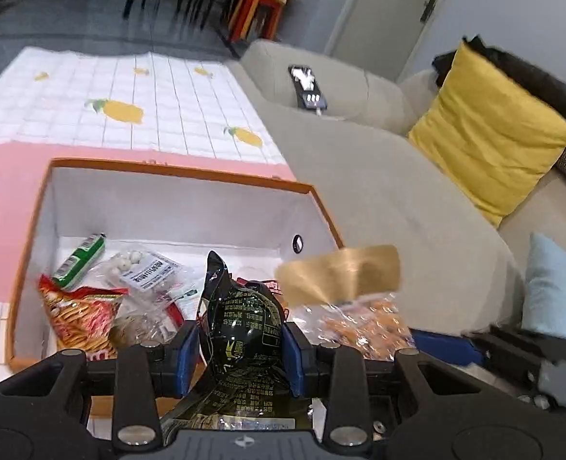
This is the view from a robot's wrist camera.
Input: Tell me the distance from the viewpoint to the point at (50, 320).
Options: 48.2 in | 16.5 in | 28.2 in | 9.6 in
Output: 9.6 in
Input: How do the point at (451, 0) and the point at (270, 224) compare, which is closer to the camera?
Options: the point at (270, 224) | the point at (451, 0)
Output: the point at (270, 224)
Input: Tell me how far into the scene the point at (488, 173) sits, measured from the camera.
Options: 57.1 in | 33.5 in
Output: 33.5 in
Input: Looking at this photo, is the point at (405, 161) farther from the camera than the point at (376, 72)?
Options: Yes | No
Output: No
